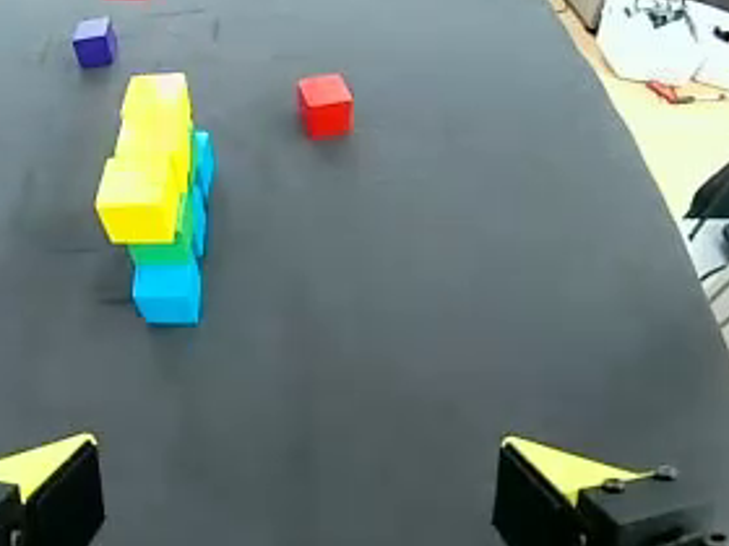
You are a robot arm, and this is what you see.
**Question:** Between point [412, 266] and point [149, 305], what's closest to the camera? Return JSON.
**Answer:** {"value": "point [149, 305]"}

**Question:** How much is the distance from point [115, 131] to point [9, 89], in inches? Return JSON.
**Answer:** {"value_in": 5.3}

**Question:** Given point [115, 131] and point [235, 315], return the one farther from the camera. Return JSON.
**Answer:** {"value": "point [115, 131]"}

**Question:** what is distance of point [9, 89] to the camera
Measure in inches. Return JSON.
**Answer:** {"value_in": 15.0}

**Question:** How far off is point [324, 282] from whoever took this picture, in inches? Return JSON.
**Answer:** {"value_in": 12.3}

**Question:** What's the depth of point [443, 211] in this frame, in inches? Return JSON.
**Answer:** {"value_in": 13.7}

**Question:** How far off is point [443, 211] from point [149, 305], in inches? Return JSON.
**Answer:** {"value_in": 7.4}

